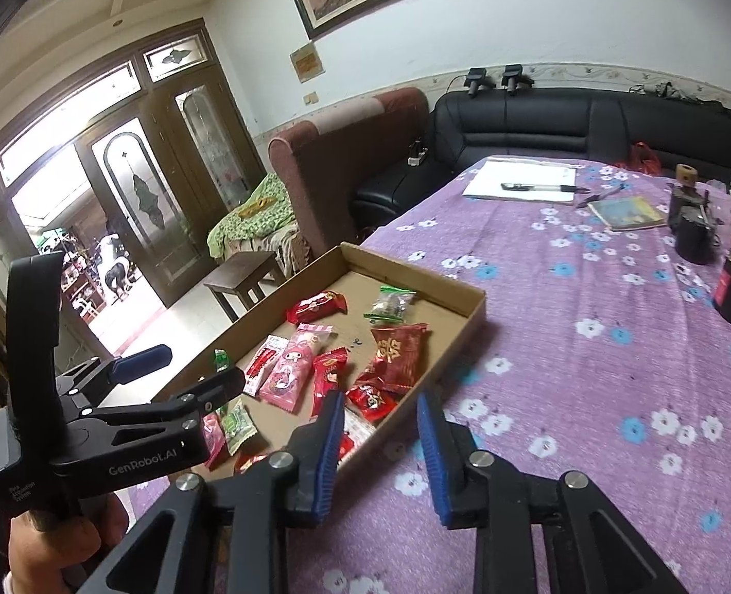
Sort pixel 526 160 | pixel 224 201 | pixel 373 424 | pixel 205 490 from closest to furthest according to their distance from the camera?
pixel 205 490 < pixel 373 424 < pixel 526 160 < pixel 224 201

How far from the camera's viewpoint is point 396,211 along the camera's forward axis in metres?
1.287

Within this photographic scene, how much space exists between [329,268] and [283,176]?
43.10 inches

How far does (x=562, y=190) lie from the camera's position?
1.390 ft

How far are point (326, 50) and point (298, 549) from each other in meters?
2.540

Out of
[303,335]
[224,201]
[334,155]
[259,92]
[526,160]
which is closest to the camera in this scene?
[303,335]

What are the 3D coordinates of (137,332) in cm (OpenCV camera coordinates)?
(-222.3, 30.3, 248.4)

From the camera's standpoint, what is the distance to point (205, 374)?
1.004 feet

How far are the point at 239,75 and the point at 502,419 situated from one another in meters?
3.545

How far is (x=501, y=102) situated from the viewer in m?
1.169

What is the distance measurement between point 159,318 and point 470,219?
9.652 ft

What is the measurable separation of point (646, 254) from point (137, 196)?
321.8 centimetres

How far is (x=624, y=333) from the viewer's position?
0.207 meters

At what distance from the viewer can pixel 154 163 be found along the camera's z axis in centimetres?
225.2

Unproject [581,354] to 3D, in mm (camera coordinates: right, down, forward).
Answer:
(178, 45, 213)

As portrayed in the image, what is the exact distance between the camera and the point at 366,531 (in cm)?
16.7

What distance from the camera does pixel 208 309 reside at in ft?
7.395

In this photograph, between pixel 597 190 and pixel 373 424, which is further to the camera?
pixel 597 190

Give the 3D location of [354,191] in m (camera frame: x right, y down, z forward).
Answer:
(-0.053, -0.499, 1.437)

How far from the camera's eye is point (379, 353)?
254mm

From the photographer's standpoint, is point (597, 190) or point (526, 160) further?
point (526, 160)

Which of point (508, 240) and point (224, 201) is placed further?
point (224, 201)

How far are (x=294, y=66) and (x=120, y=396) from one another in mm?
2853
